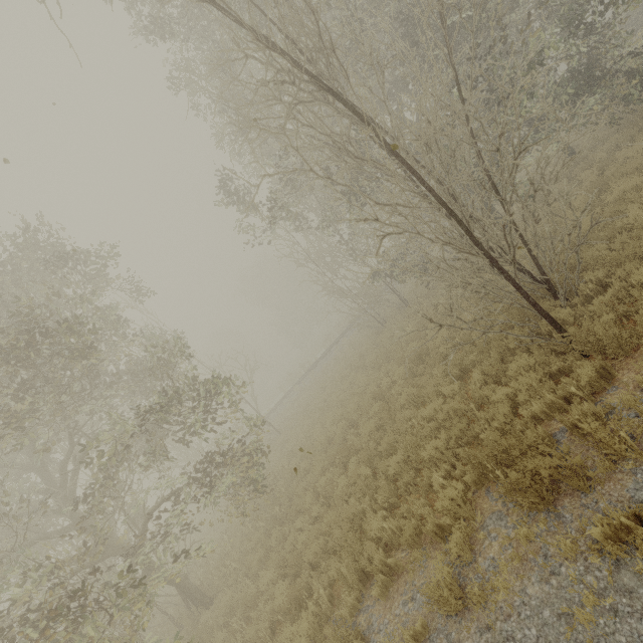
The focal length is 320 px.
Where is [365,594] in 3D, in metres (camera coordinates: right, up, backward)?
(0.79, -4.96, -5.84)

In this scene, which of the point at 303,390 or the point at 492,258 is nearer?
the point at 492,258

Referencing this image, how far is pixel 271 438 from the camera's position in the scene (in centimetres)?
2436

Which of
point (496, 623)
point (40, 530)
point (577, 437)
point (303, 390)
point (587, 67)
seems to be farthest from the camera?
point (303, 390)

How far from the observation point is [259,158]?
44.1ft

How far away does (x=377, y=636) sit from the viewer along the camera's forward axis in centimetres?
497

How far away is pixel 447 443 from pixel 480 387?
5.06ft

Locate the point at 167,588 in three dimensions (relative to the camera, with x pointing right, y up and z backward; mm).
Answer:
(-8117, -14040, -16922)

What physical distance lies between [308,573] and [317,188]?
559 inches

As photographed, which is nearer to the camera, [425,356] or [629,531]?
[629,531]

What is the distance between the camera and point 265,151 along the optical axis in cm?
1308

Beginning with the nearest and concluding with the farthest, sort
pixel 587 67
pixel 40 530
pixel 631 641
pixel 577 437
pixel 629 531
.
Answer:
1. pixel 631 641
2. pixel 629 531
3. pixel 577 437
4. pixel 40 530
5. pixel 587 67

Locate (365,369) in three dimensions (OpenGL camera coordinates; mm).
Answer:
(2381, -2600, -17516)

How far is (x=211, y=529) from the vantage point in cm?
1820

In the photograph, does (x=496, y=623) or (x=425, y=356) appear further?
(x=425, y=356)

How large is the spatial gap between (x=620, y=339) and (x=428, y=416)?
4.26 m

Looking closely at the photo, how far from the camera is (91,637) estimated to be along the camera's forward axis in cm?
584

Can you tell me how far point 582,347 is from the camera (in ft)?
18.8

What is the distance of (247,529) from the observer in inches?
480

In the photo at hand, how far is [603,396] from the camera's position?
4.90 m

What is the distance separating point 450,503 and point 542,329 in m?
4.32

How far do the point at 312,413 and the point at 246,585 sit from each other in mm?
9178

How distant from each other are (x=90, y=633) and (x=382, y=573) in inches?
208
